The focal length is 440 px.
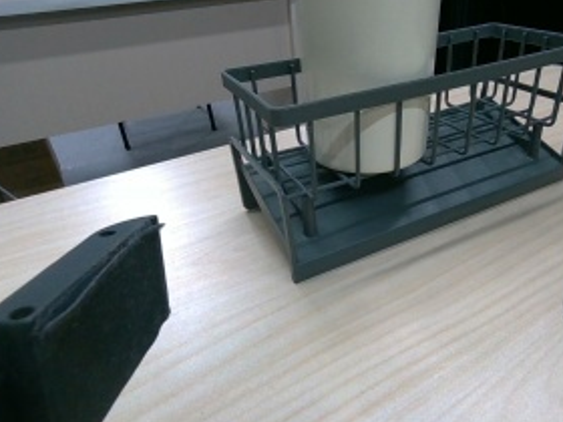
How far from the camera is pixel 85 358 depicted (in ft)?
0.227

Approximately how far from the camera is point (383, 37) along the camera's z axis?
0.214m

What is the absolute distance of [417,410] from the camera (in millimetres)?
179

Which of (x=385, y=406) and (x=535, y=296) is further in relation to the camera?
(x=535, y=296)

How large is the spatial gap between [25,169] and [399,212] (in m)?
1.830

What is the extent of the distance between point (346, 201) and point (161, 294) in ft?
0.659

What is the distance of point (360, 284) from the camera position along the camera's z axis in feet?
0.816

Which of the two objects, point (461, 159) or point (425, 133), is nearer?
point (425, 133)

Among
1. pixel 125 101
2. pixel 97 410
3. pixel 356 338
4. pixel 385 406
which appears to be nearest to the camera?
pixel 97 410

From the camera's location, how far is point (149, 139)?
224.0 cm

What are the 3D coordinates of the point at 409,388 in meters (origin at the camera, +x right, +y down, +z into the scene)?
(0.056, 0.078, 0.188)

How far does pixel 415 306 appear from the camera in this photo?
0.748 feet

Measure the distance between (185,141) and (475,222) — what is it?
1.995m

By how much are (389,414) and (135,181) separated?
295mm

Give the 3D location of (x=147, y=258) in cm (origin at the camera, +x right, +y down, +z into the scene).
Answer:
(-2.5, 0.9, 8.8)

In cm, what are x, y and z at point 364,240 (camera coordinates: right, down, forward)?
(5.1, 1.8, 26.2)

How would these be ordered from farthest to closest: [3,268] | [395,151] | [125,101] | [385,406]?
[125,101] > [3,268] > [395,151] > [385,406]

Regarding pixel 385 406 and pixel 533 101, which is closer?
pixel 385 406

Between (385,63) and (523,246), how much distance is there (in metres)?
0.144

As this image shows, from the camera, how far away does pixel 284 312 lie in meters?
0.238

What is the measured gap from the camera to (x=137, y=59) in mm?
1425

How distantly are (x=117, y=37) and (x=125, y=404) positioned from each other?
138.8 centimetres

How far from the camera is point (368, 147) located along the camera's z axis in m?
0.246
